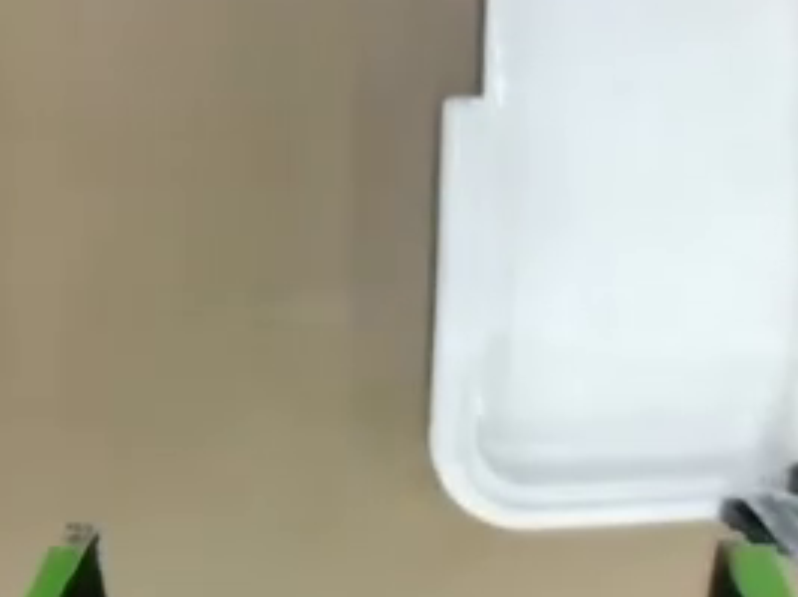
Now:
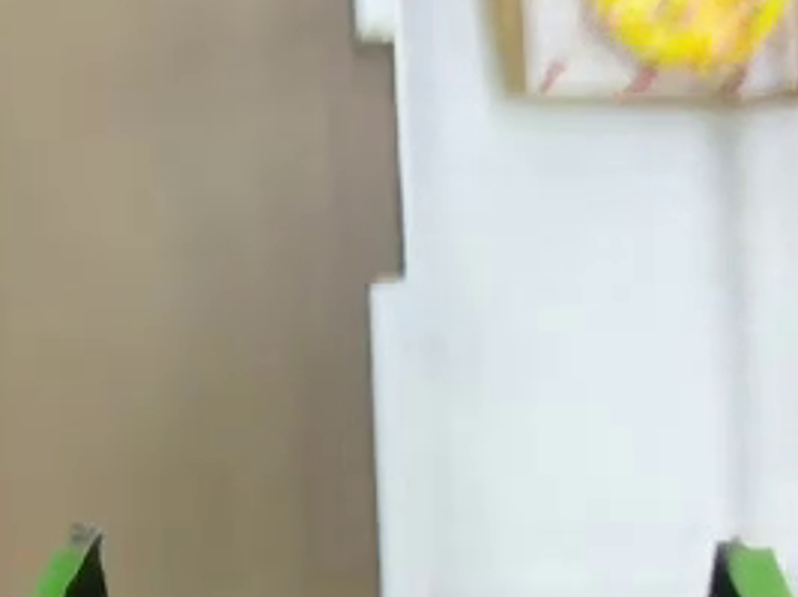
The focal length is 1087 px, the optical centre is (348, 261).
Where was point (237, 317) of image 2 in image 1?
[299, 119]
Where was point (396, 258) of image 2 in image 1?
[474, 78]
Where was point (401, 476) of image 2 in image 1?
[462, 300]
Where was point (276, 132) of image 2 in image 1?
out of view
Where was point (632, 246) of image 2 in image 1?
[722, 76]
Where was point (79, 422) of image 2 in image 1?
[126, 222]
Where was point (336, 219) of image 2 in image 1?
[412, 20]
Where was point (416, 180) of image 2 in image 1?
out of view
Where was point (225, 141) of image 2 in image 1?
out of view
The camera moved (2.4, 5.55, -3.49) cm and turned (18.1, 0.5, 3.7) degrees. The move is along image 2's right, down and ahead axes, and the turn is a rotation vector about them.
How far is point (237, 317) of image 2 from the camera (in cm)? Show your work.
Same point in image 1: (299, 119)
Lens distortion: small
Corrected for the turn = (299, 119) rotated by (-18.1, -0.5, -3.7) degrees = (291, 469)
Disparity in y = 469 - 317 = 152 px
Pixels from centre = 469 - 261 = 208 px
Depth = (focal length × move down - pixels from centre × move ahead) / disparity = (1087 × 5.55 - 208 × (-3.49)) / 152 = (6032.85 - (-725.92)) / 152 = 6758.77 / 152 = 44.5 cm
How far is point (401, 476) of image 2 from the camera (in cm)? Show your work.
Same point in image 1: (462, 300)
Lens distortion: small
Corrected for the turn = (462, 300) rotated by (-18.1, -0.5, -3.7) degrees = (473, 652)
Disparity in y = 652 - 476 = 176 px
Pixels from centre = 652 - 261 = 391 px
Depth = (focal length × move down - pixels from centre × move ahead) / disparity = (1087 × 5.55 - 391 × (-3.49)) / 176 = (6032.85 - (-1364.59)) / 176 = 7397.44 / 176 = 42.0 cm
